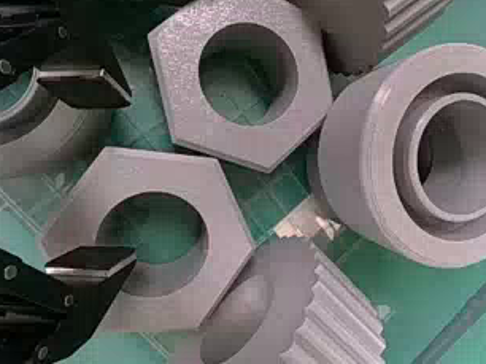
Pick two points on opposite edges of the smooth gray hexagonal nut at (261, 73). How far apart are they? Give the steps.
True size ≈ 9.4 cm
Edge pixels: (162, 97), (324, 59)
Size in pixels = √((324 - 162)² + (97 - 59)²) = 166 px
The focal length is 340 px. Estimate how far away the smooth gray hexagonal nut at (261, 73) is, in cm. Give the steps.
Depth = focal length × true size / size in pixels = 340 × 9.4 / 166 = 19.3 cm
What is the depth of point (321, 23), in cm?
20.1
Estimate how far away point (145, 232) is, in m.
0.22
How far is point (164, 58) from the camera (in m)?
0.18
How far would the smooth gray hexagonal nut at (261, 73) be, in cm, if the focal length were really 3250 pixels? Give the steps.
Depth = focal length × true size / size in pixels = 3250 × 9.4 / 166 = 184.0 cm
